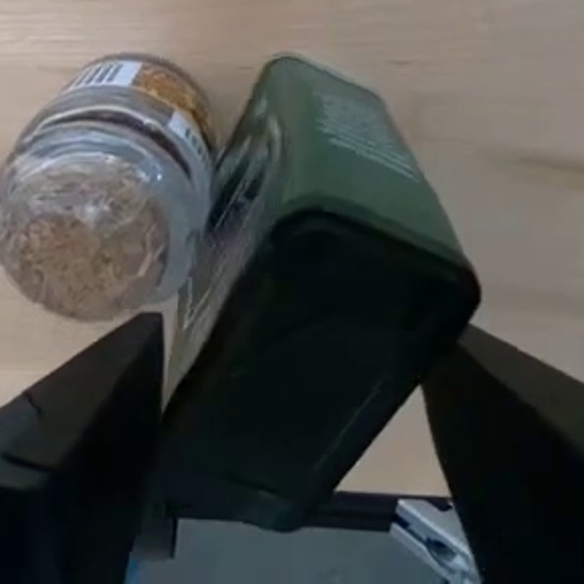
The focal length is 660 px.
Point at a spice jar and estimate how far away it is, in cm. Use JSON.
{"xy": [102, 221], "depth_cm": 10.9}
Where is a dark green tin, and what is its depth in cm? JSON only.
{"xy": [326, 312], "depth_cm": 8.9}
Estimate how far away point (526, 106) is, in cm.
15.3
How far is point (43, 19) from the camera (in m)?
0.149
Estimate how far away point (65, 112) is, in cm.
12.2
